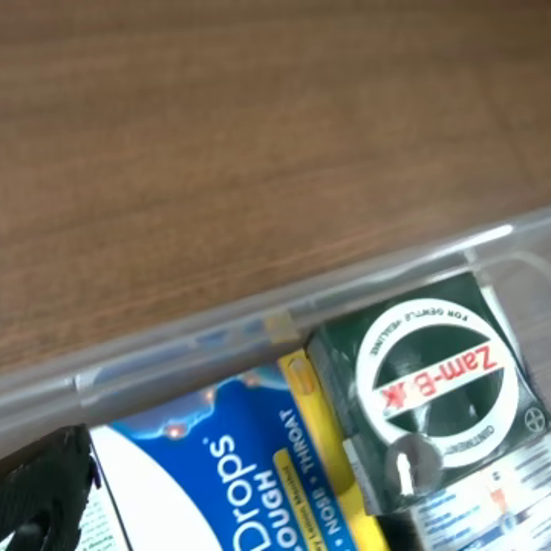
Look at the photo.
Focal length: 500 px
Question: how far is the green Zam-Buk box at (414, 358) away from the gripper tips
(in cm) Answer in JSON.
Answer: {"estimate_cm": 7.4}

